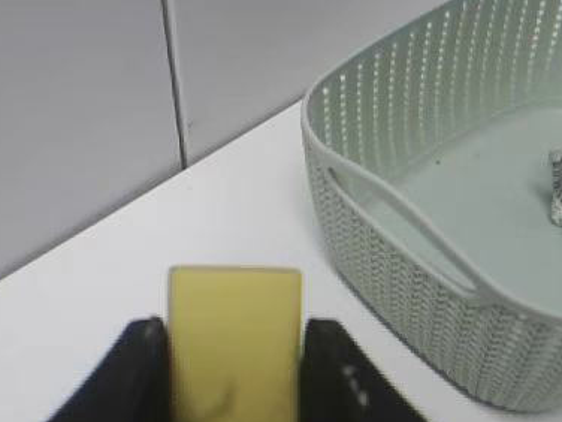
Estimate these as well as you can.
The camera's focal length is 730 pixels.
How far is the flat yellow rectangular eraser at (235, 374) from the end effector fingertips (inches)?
0.3 inches
